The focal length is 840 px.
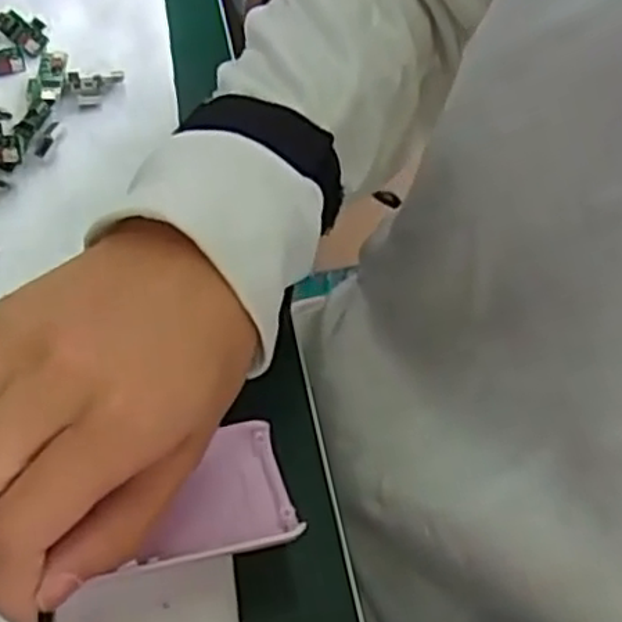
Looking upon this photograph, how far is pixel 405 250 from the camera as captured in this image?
38.3 cm

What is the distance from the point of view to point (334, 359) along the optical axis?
17.98 inches

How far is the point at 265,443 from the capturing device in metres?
0.30

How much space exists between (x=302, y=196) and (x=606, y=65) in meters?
0.10

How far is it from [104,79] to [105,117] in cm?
2.7

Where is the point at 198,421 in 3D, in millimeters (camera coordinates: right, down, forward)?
(-34, 32, 251)

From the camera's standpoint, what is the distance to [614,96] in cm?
25.1

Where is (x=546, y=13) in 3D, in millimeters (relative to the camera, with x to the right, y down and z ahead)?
(66, -87, 254)

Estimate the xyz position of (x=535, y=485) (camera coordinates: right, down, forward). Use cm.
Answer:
(7.1, 5.6, 30.8)

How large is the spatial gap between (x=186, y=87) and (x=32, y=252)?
0.19 meters

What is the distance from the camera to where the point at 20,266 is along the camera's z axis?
0.37 m

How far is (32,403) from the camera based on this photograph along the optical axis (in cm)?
22.8

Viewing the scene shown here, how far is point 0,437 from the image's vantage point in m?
0.23

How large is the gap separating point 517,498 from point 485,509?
0.01m

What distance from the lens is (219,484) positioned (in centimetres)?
29.6

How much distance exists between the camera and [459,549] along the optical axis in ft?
1.05
